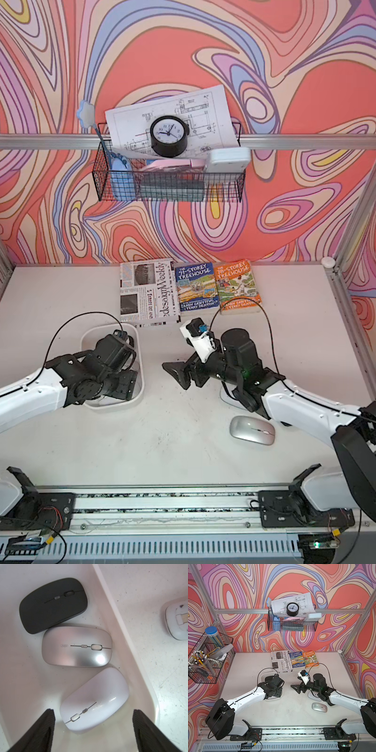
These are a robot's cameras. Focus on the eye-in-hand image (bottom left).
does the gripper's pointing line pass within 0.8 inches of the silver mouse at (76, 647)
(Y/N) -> N
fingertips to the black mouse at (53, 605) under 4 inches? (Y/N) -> N
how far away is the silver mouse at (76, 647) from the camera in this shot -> 6.0 inches
